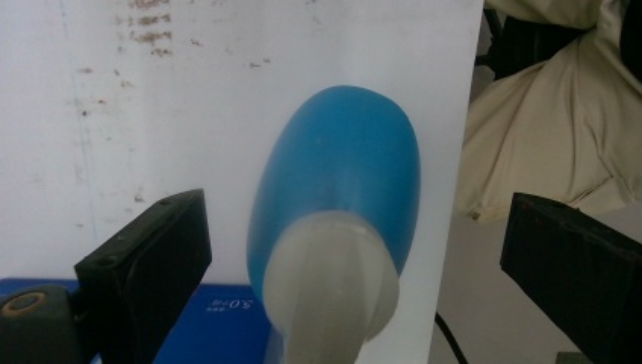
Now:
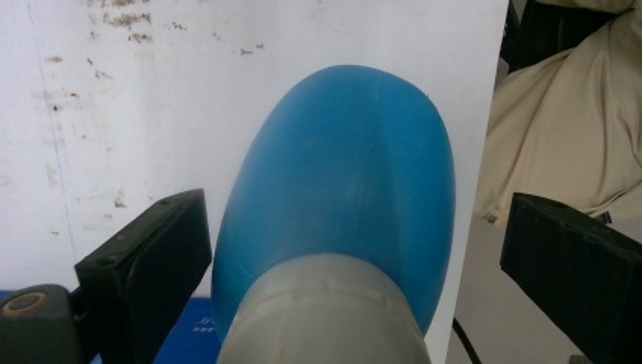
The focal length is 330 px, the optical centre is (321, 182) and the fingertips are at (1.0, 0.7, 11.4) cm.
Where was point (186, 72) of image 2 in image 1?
[202, 82]
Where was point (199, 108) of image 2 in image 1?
[211, 114]
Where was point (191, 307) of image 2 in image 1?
[203, 291]
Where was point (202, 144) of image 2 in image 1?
[213, 147]
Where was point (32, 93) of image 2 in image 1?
[64, 100]
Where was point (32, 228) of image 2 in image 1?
[59, 221]
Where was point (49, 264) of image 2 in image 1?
[72, 254]
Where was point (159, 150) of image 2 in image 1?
[176, 151]
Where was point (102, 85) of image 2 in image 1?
[126, 93]
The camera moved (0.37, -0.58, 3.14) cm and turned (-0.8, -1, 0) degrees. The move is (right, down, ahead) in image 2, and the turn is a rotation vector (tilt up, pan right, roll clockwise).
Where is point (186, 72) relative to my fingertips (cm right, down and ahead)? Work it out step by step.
Same point in image 1: (202, 82)
Lens distortion: small
With the camera's turn undone = (202, 82) rotated by (0.8, 1, 0) degrees = (208, 78)
Shift in x = 208 - 186 = 22 px
Pixels from centre = 208 - 321 = -113 px
Depth = (focal length * move right - pixels from centre * move ahead) / shift = (330 * 0.37 - (-113) * 3.14) / 22 = (122.1 - (-354.82)) / 22 = 476.92 / 22 = 21.7 cm
Right of the camera = (x - centre x) * depth / focal length = (186 - 321) * 21.7 / 330 = -8.9 cm
Down from the camera = (y - centre y) * depth / focal length = (72 - 182) * 21.7 / 330 = -7.2 cm
From the fingertips = (right, down, depth) - fingertips = (-8.9, -7.2, 21.7) - (1.0, 0.7, 11.4) = (-9.9, -7.9, 10.3) cm
Between the fingers? no
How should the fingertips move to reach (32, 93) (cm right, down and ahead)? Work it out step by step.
Same point in image 1: (64, 100)
Lens distortion: small
With the camera's turn undone = (64, 100) rotated by (0.8, 1, 0) degrees = (72, 96)
Shift in x = 72 - 32 = 40 px
Pixels from centre = 72 - 321 = -249 px
Depth = (focal length * move right - pixels from centre * move ahead) / shift = (330 * 0.37 - (-249) * 3.14) / 40 = (122.1 - (-781.86)) / 40 = 903.96 / 40 = 22.6 cm
Right of the camera ≈ -20.0 cm
Down from the camera ≈ -6.2 cm
From the fingertips = (right, down, depth) - fingertips = (-20.0, -6.2, 22.6) - (1.0, 0.7, 11.4) = (-21.0, -6.9, 11.2) cm
Between the fingers? no
